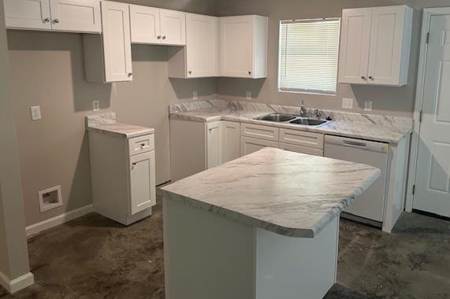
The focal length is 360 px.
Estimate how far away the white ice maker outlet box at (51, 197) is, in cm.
349.8
